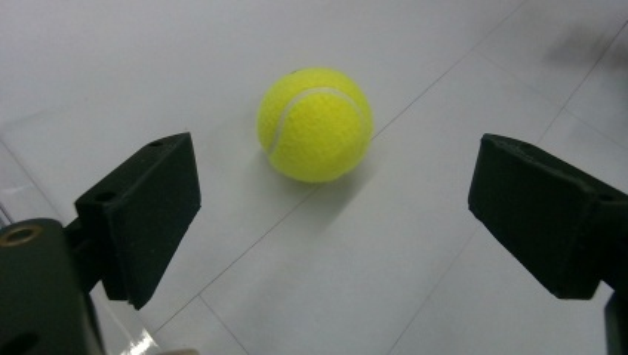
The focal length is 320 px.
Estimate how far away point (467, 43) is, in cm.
29.9
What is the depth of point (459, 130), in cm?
24.4
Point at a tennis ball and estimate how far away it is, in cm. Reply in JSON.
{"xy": [314, 120], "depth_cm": 15.8}
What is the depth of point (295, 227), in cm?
18.8
